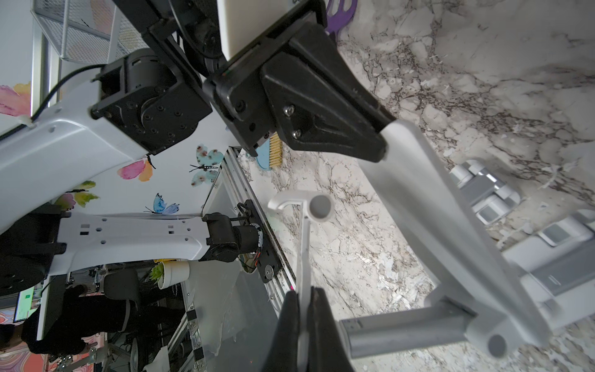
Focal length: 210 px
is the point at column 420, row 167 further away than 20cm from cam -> nope
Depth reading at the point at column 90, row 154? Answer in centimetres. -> 17.2cm
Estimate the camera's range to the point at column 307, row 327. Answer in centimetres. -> 7.8cm
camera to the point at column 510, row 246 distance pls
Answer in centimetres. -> 22.7cm
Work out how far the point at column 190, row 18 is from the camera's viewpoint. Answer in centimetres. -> 14.4cm
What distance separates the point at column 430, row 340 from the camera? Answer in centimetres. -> 9.9cm
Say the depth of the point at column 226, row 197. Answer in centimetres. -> 65.9cm
